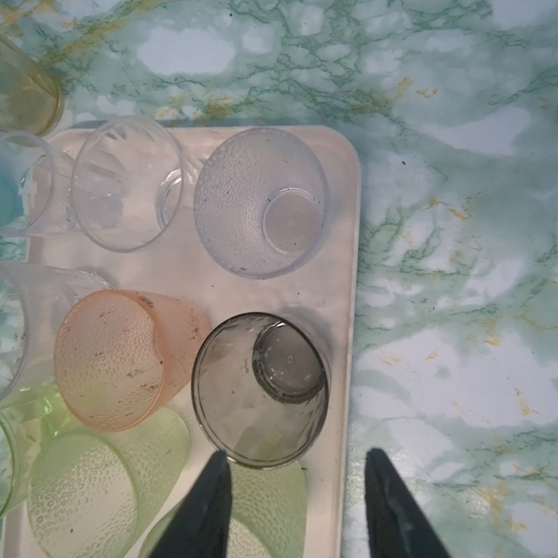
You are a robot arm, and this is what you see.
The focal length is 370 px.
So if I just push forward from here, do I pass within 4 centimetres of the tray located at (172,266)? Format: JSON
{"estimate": false}
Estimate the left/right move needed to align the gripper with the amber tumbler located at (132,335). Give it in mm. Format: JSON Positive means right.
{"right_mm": -89}
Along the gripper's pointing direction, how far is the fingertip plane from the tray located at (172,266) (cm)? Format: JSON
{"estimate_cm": 19.3}
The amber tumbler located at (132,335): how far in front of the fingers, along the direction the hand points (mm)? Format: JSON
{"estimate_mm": 104}
